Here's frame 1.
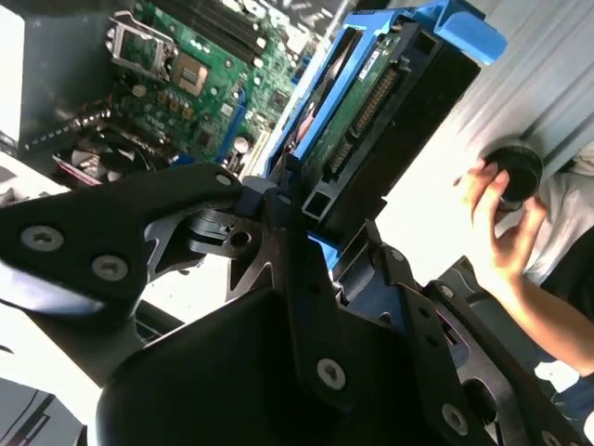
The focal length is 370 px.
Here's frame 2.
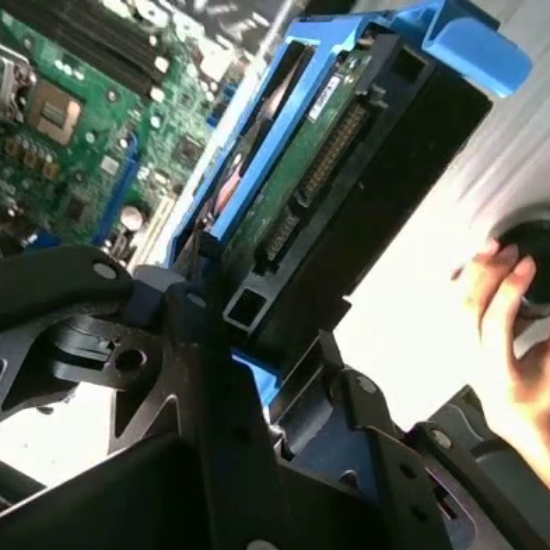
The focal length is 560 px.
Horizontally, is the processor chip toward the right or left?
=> left
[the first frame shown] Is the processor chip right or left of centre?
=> left
